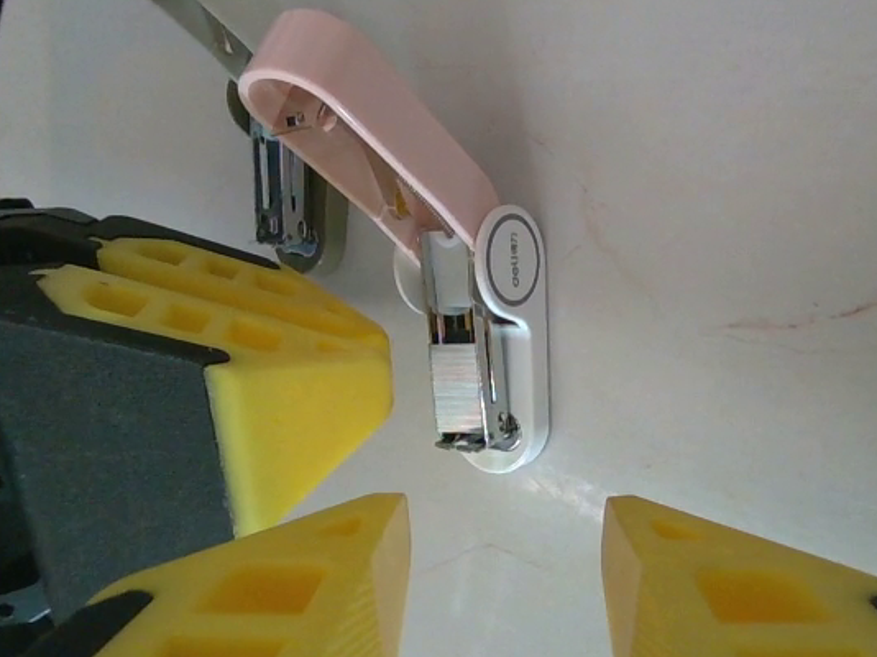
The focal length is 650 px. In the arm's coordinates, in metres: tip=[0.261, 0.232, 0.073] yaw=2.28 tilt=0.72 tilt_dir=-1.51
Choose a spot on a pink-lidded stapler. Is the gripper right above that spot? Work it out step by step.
Pink-lidded stapler: at (316, 84)
Going straight down, the gripper lands at: (664, 433)
Offset right in the image ~ -0.039 m
Offset up in the image ~ 0.069 m
Image right, in the arm's axes = (cos(yaw), sin(yaw)) = (cos(2.28), sin(2.28)) = (-0.651, 0.759)
Image up, in the arm's axes = (-sin(yaw), cos(yaw)) = (-0.759, -0.651)
Move = offset right * image right + offset up * image up = -0.039 * (-0.651, 0.759) + 0.069 * (-0.759, -0.651) = (-0.027, -0.075) m
Goal = tip + move = (0.261, 0.232) + (-0.027, -0.075) = (0.234, 0.157) m
Distance to move = sqrt((-0.027)**2 + (-0.075)**2) = 0.080 m
Lined up (within 0.02 m)? 0.080 >= 0.02, so no
